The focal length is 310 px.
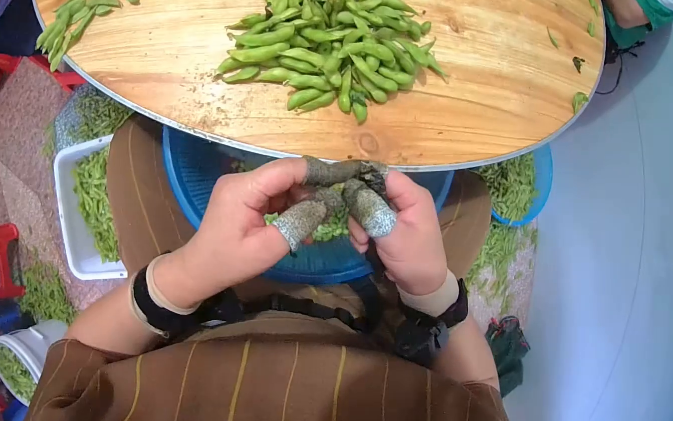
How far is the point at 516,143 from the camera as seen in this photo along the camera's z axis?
11.91 inches

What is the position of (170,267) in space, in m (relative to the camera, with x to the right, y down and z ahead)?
(-0.122, 0.047, 0.206)

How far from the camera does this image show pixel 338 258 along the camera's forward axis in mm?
436

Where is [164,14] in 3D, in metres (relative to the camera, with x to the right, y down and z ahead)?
(-0.169, -0.199, 0.231)

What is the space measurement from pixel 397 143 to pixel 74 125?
48.49 inches

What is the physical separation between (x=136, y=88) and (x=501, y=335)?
1.514 metres

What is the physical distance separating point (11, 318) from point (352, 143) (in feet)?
5.655

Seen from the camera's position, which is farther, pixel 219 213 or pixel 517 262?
pixel 517 262

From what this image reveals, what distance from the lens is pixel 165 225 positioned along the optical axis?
1.193 ft

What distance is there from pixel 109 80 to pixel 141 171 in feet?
0.494

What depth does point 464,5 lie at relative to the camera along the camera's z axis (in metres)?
0.285

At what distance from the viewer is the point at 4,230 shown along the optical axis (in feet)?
2.511

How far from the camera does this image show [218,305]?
0.269 m

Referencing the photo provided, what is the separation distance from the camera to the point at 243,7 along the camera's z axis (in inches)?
9.70

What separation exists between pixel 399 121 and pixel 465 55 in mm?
122

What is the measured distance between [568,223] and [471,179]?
897mm

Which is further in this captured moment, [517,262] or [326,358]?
[517,262]

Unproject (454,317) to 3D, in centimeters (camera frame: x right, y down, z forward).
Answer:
(11.4, 10.2, 26.5)

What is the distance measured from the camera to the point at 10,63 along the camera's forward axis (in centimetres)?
70.6

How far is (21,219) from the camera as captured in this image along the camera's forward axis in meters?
0.813
